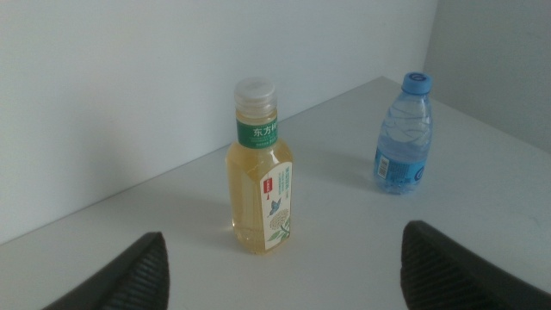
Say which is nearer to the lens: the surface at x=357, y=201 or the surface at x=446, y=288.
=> surface at x=446, y=288
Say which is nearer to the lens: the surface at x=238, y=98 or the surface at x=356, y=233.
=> surface at x=238, y=98
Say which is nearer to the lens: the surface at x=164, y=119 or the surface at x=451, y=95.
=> surface at x=164, y=119
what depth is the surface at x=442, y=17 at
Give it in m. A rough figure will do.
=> 0.83
